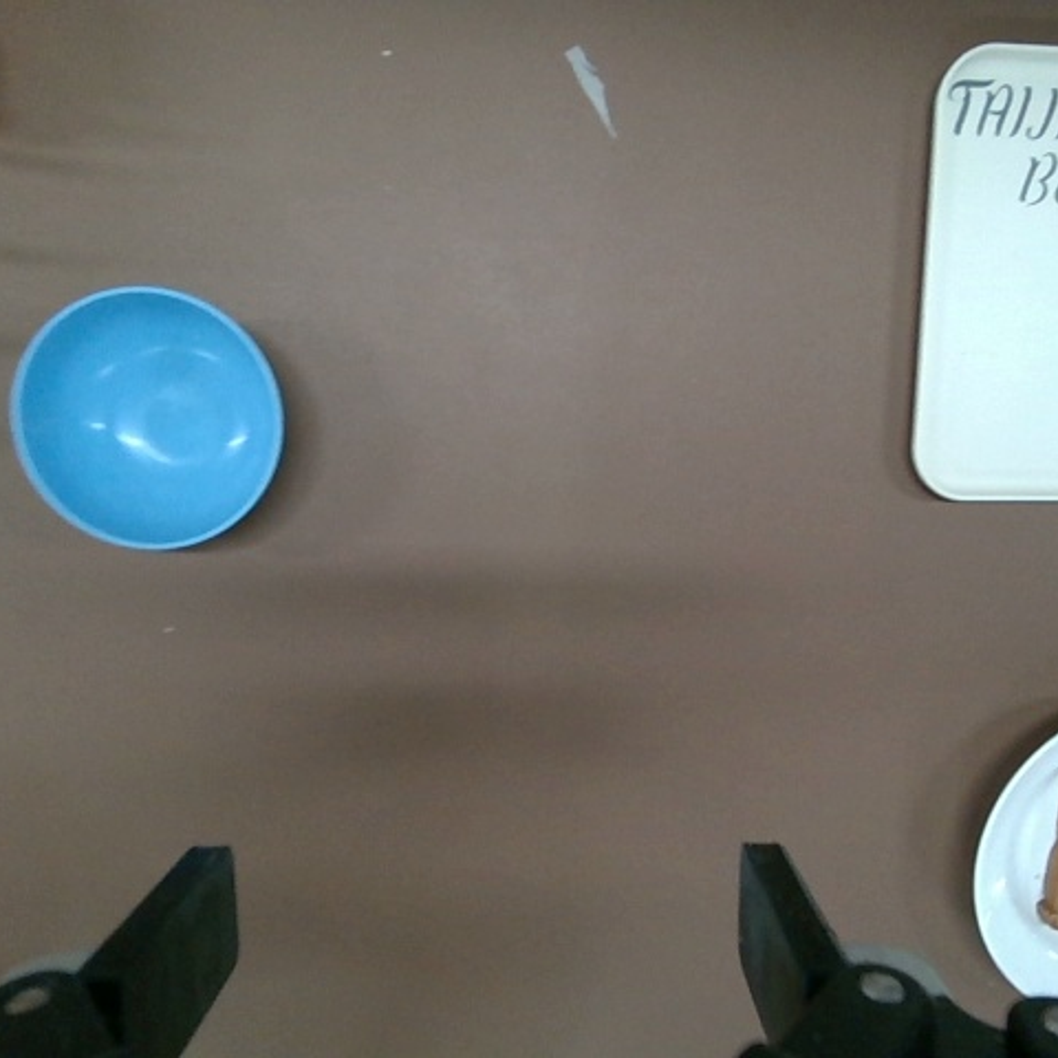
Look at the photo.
I'd like to know the width of the blue bowl. Give it in centimeters. Use a full sentence.
The estimated width of the blue bowl is 13.2 cm.
